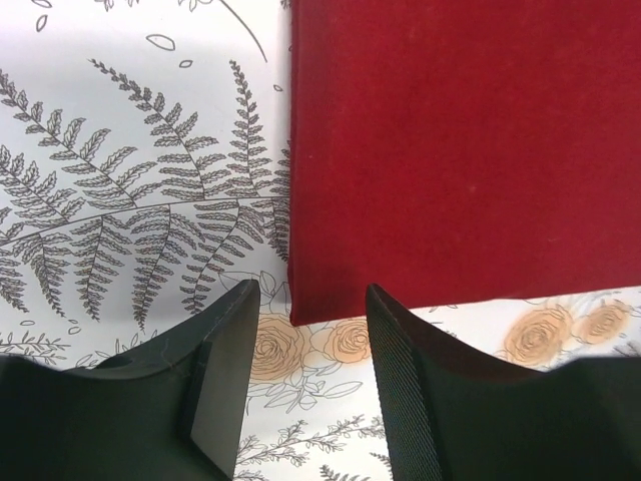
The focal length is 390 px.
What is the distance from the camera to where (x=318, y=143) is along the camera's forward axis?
0.462 feet

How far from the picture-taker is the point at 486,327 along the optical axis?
0.664 ft

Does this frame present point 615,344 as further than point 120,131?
Yes

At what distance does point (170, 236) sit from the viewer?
0.494 ft

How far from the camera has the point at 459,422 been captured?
0.180 feet

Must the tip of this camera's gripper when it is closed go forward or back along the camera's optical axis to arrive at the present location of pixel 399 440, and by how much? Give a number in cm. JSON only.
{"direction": "back", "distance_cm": 6.0}

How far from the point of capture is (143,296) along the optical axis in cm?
15.8

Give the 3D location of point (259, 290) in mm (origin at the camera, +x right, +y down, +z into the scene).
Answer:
(-21, 19, 160)

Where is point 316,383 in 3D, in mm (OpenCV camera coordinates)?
(2, 69, 195)

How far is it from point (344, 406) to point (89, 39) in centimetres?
19.2

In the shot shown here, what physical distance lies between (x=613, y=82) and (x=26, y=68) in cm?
20.7

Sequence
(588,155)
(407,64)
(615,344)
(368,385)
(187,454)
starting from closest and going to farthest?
(187,454)
(407,64)
(588,155)
(368,385)
(615,344)

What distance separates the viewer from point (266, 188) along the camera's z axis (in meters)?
0.15

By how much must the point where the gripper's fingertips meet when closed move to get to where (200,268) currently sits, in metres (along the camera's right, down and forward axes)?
(-0.044, -0.008, 0.009)

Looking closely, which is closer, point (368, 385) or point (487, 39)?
point (487, 39)

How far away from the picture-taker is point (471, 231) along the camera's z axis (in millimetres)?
170

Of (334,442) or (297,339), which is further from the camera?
(334,442)

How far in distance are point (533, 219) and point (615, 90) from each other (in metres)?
0.06

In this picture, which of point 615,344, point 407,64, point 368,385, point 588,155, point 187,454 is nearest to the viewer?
point 187,454

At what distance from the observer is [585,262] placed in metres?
0.19

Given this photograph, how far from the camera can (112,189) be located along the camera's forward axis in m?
0.14

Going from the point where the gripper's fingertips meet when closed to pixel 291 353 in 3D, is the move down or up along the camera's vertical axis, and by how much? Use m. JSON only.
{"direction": "down", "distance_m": 0.033}

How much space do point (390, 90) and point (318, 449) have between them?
0.611 ft

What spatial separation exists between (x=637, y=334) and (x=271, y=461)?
0.734 feet

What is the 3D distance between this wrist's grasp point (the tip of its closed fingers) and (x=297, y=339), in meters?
0.04

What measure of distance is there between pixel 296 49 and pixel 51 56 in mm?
76

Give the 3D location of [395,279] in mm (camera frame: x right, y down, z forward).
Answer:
(36, 15, 173)
